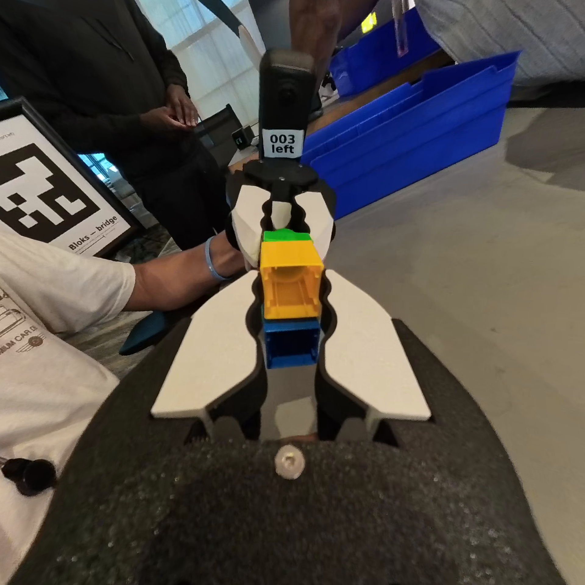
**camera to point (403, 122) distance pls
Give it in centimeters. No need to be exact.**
32

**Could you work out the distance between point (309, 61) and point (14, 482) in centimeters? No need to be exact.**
47

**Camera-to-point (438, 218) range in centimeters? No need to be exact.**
30

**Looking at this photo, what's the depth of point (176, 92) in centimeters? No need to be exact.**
72

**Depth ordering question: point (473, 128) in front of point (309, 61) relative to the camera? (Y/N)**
N

